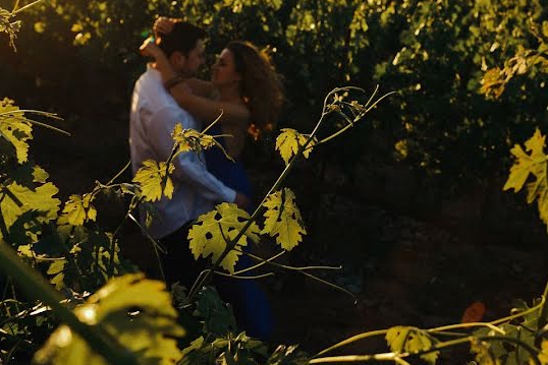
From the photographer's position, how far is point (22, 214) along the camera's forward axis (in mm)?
1297

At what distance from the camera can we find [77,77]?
10.4 metres

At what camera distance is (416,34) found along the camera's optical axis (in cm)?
684

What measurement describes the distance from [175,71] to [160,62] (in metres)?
0.12

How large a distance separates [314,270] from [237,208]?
15.9 ft

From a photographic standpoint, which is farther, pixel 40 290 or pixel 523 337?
pixel 523 337

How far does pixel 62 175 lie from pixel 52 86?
9.85ft

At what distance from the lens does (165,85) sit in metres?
4.37

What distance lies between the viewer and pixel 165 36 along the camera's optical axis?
4.44 metres

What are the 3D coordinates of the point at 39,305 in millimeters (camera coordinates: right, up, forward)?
(-425, -225, 1170)

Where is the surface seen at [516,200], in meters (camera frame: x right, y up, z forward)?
(2.86, -0.21, 7.15)

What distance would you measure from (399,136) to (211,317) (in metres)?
6.63

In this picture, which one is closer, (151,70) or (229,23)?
(151,70)

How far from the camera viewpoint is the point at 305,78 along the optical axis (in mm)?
6903

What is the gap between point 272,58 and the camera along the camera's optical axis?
7487mm

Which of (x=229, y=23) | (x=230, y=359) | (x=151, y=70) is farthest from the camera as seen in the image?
(x=229, y=23)

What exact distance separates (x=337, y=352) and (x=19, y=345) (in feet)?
14.4

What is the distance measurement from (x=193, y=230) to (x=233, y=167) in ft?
9.38

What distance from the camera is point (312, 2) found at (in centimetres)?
873

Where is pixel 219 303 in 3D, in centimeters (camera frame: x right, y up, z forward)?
(-12, -27, 141)

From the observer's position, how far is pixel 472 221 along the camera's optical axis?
297 inches

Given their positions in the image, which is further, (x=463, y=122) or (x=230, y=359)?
(x=463, y=122)

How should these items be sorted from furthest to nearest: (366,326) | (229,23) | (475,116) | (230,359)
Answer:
1. (229,23)
2. (475,116)
3. (366,326)
4. (230,359)
